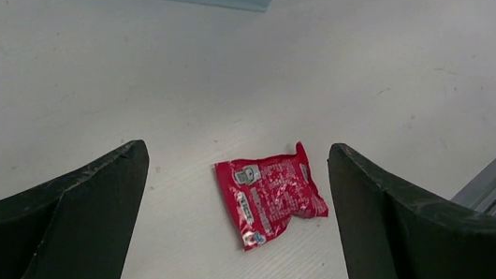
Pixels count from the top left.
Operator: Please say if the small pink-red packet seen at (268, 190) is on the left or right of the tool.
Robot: Right.
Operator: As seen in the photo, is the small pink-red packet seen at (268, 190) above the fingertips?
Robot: No.
